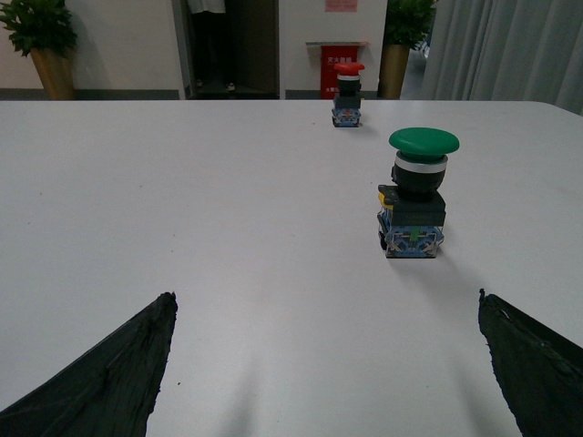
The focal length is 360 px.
Quick one: depth of the green mushroom-capped button at column 417, row 195? In m, please. Format: JSON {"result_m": 0.220}
Can you see whether pixel column 385, row 365 or pixel column 257, row 118 is farther from the camera? Format: JSON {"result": "pixel column 257, row 118"}
Give me the range from the camera to pixel column 562, row 145. In m, please. Format: JSON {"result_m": 0.436}
In this picture, how far from the camera is pixel column 459, row 52? In m, please. Format: JSON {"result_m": 1.494}
What's the front-to-back distance from pixel column 573, row 374 to pixel column 328, row 206, relative to the camera? In m, please. Format: JSON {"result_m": 0.235}
At what distance from the camera does pixel column 474, row 194 appear? In m, please. Format: JSON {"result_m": 0.322}
